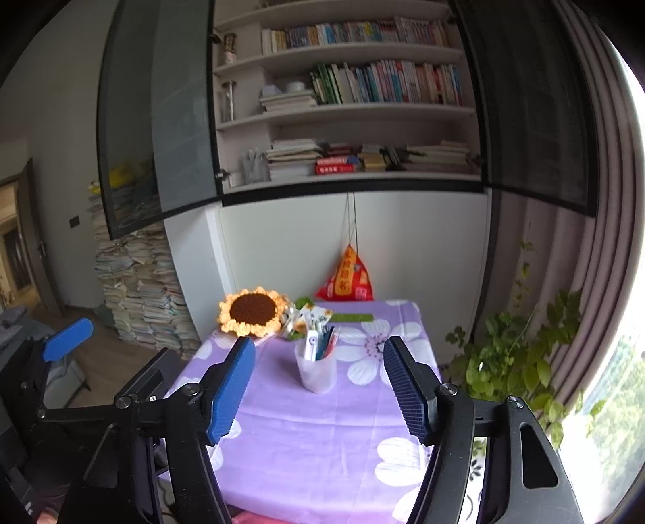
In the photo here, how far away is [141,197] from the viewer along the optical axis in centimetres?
52.4

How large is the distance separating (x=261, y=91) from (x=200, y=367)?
988mm

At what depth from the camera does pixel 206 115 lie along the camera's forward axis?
2.471 feet

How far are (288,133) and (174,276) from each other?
34.94 inches

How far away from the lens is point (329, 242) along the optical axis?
913mm

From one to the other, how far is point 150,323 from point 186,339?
30.6cm

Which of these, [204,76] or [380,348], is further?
[204,76]

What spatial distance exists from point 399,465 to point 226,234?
947mm

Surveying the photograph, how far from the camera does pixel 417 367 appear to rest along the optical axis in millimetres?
92

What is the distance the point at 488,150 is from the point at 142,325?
205.4cm

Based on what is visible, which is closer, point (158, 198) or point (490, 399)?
point (490, 399)

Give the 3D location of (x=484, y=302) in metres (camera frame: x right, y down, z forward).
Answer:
(0.743, 0.120, 0.943)

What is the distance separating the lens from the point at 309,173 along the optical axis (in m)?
0.869

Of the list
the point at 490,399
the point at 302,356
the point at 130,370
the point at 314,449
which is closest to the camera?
the point at 314,449

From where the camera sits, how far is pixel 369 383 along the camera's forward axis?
0.468 m

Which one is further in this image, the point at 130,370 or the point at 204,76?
the point at 130,370

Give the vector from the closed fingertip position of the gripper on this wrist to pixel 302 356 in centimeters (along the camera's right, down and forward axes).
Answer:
(-3.7, 12.3, 34.0)

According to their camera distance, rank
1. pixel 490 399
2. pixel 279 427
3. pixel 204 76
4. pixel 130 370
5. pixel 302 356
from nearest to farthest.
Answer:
pixel 279 427
pixel 302 356
pixel 490 399
pixel 204 76
pixel 130 370

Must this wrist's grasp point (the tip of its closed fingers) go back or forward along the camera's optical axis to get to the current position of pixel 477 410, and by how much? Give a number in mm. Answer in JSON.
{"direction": "back", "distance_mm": 63}

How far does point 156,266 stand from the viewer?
1084 mm

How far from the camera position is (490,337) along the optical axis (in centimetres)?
59.1

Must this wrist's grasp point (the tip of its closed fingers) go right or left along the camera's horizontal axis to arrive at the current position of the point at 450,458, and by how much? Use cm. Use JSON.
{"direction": "right", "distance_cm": 3.4}

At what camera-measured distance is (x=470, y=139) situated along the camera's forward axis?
2.475ft

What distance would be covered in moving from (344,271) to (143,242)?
3.394ft

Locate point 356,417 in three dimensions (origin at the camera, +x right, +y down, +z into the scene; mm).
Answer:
(66, 256, 392)

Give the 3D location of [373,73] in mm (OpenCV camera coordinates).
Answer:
(216, -823, 747)

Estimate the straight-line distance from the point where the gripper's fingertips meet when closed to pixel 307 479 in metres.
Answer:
0.318
